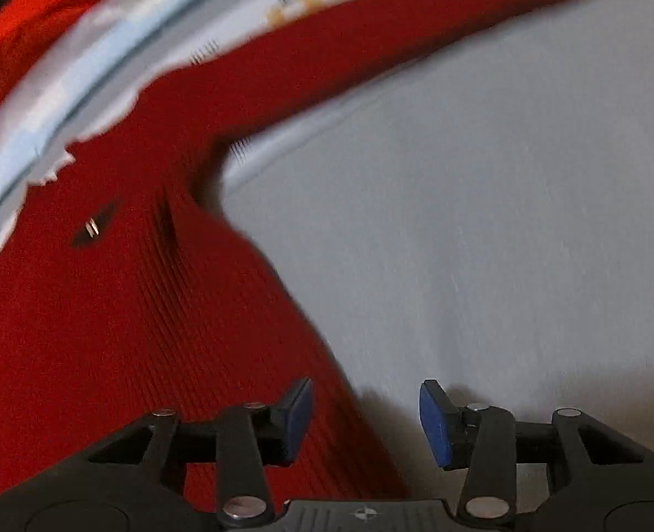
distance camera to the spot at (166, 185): 0.30 meters
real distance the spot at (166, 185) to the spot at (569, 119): 0.29 meters
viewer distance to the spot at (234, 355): 0.22 meters
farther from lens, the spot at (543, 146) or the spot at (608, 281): The spot at (543, 146)
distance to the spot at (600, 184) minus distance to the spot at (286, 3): -0.22 meters
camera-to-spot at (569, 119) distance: 0.20 meters
